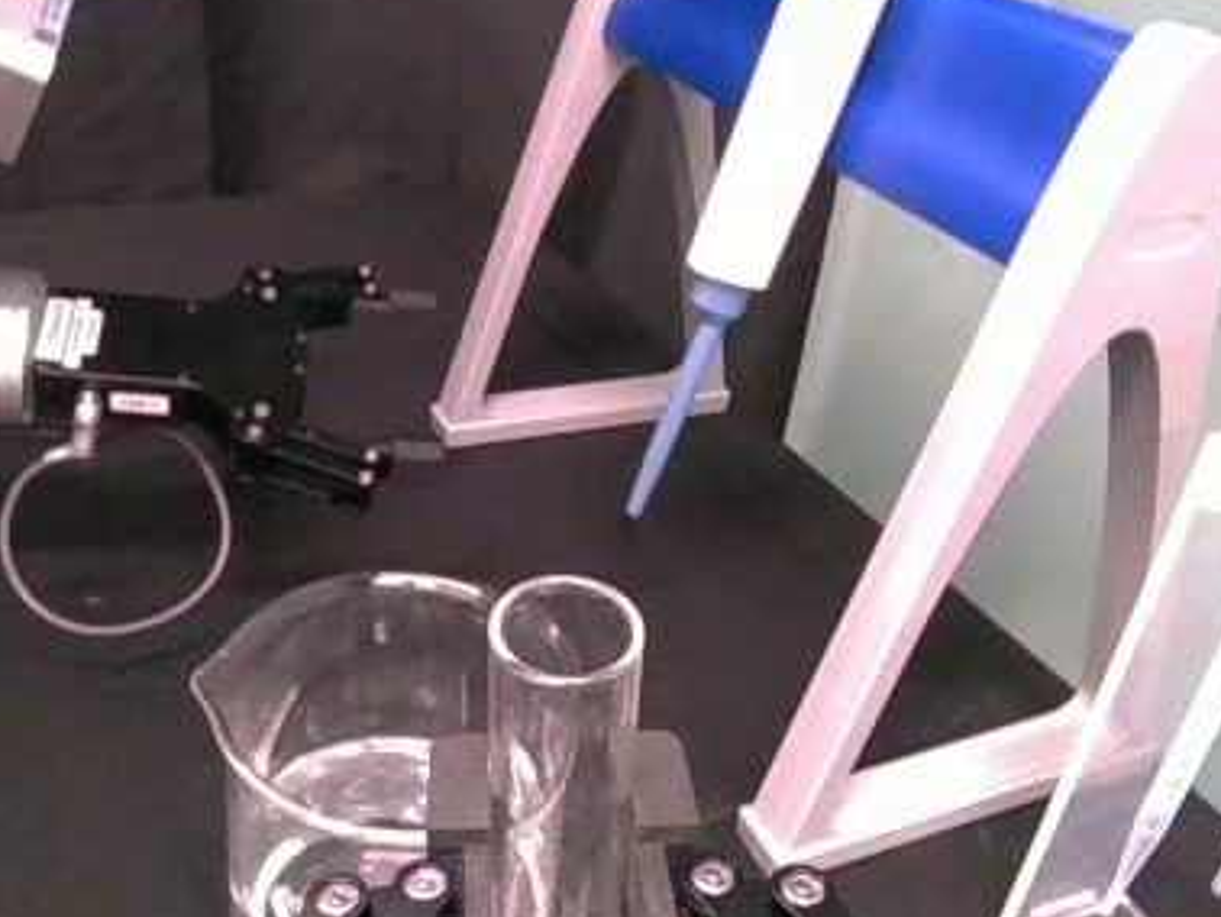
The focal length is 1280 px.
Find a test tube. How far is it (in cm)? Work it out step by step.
Pixel: (566, 631)
Edge pixels: (492, 803), (631, 803)
Size in pixels = 631 - 492 = 139 px
Physical size ≈ 1.5 cm
Depth = focal length · physical size / size in pixels = 1280 · 1.5 / 139 = 13.8 cm
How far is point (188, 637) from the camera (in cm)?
49.8
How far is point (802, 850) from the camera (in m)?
0.42
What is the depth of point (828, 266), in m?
1.05
